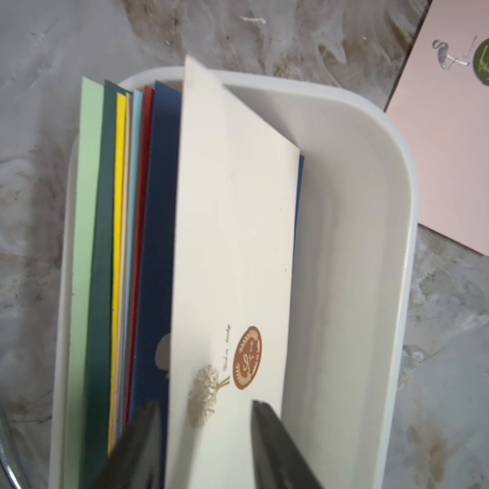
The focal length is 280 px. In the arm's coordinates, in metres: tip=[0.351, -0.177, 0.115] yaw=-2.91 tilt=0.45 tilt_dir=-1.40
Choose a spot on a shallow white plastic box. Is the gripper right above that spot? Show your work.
Shallow white plastic box: at (359, 196)
Where the gripper would land: (206, 411)
Gap right in the image: about 0.086 m
Gap up in the image: about 0.080 m
Image right, in the arm's axes = (cos(yaw), sin(yaw)) = (cos(-2.91), sin(-2.91)) = (-0.973, -0.230)
Image up, in the arm's axes = (-sin(yaw), cos(yaw)) = (0.230, -0.973)
Move = gap right * image right + gap up * image up = 0.086 * (-0.973, -0.230) + 0.080 * (0.230, -0.973) = (-0.065, -0.098) m
Target = tip + move = (0.351, -0.177) + (-0.065, -0.098) = (0.286, -0.275) m
Distance to move = sqrt((-0.065)^2 + (-0.098)^2) = 0.118 m
Lined up (within 0.02 m)? 0.118 >= 0.02, so no
